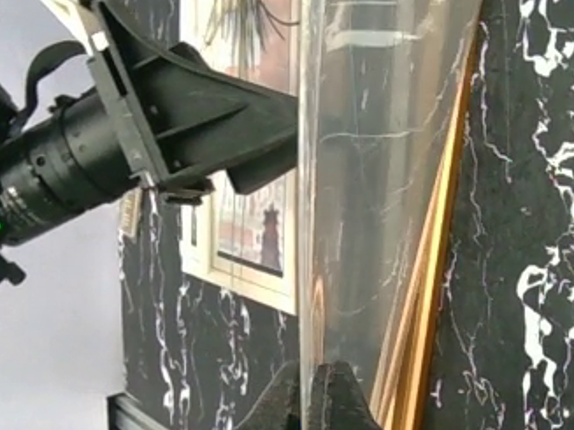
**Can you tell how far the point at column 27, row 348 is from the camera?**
0.839 m.

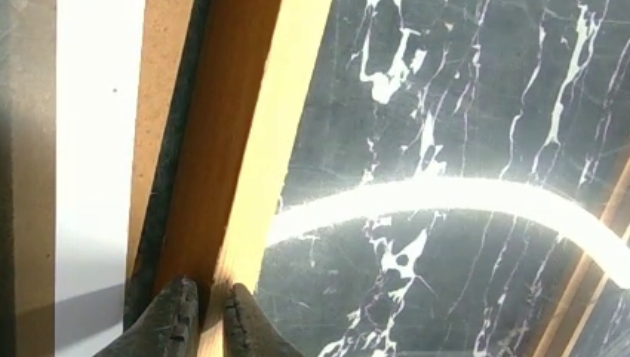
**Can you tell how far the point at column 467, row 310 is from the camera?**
0.324 m.

